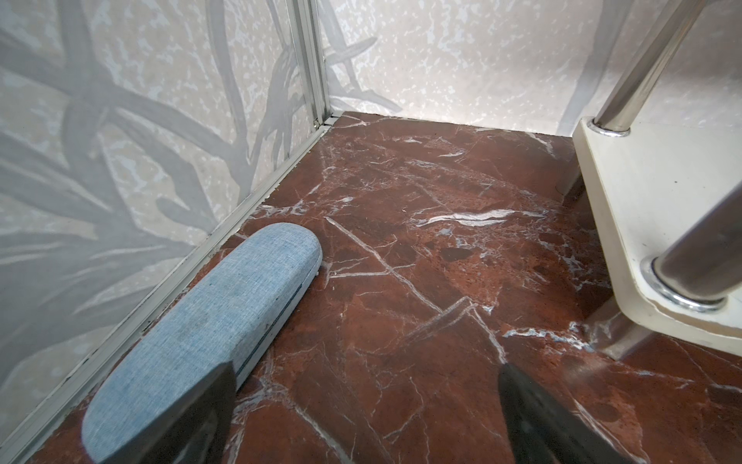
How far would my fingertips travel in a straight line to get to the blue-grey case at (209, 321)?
around 11.3 cm
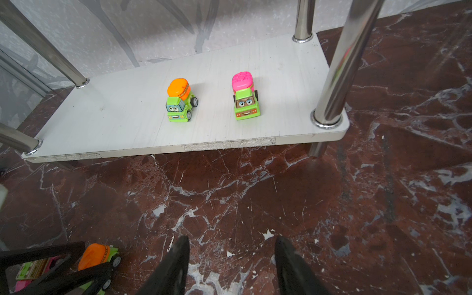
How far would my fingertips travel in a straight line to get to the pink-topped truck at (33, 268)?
around 28.9 cm
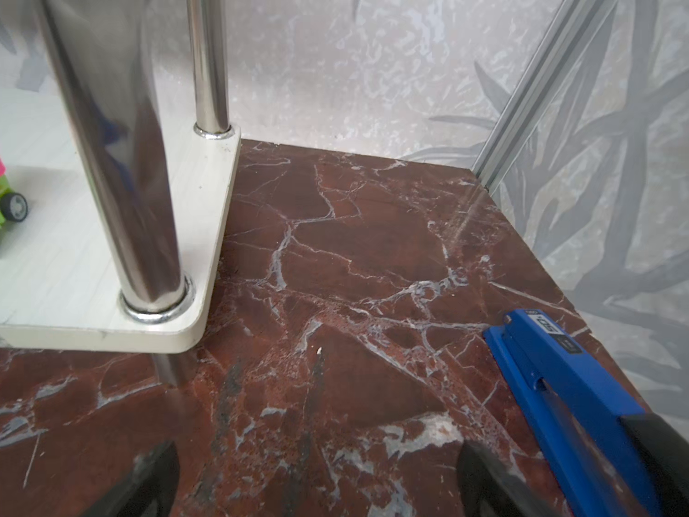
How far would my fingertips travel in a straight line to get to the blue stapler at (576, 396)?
around 17.4 cm
